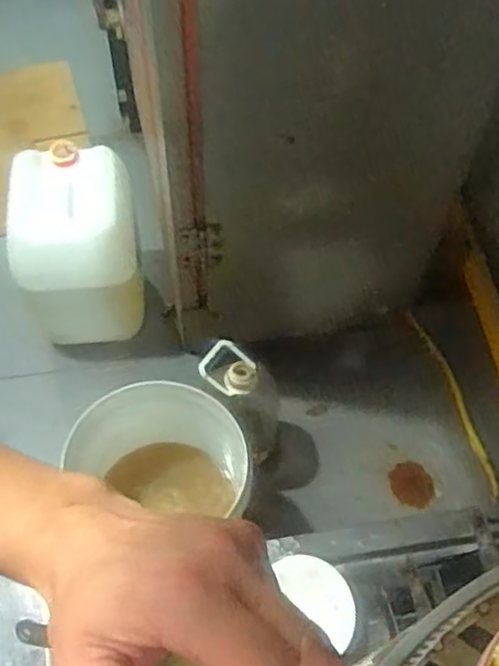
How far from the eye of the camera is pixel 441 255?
147.6 cm

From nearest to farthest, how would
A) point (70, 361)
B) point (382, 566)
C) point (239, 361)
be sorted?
point (382, 566) → point (239, 361) → point (70, 361)

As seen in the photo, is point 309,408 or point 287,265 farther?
point 309,408

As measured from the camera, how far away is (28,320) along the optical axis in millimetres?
1757

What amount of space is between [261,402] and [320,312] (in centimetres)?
24.8

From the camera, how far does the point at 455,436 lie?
1.533 metres

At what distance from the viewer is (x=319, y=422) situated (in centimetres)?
160.8

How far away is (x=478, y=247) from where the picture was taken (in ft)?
4.762

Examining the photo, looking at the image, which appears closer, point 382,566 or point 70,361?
point 382,566

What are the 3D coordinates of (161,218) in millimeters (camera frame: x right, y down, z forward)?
(-264, -332, 2187)

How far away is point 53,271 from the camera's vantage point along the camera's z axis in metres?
1.456

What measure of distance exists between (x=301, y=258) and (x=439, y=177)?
0.293m

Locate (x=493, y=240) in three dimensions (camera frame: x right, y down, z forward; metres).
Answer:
(0.476, -0.174, 1.425)

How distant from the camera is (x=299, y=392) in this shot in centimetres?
161.5

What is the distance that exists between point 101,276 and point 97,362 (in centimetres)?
30.6

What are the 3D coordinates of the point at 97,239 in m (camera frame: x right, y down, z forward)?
(-0.296, -0.176, 1.417)

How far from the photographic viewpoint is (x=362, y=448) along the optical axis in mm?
1584

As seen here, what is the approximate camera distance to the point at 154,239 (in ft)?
7.350

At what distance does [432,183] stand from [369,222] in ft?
0.431

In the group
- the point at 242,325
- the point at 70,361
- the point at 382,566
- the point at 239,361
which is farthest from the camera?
the point at 70,361

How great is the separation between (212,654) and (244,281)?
4.075 ft

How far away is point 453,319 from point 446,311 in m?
0.023
